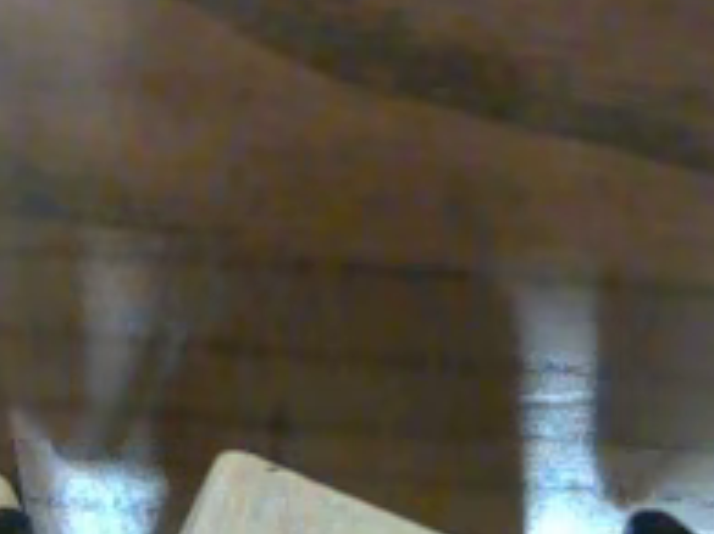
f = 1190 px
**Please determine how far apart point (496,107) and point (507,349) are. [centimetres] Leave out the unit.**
2.1

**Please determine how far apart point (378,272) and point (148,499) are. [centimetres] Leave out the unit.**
3.0

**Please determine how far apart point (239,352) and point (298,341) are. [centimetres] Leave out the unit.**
0.5

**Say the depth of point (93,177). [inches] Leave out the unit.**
3.9

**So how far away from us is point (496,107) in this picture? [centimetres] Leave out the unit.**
9.5

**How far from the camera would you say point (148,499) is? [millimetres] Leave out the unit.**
109

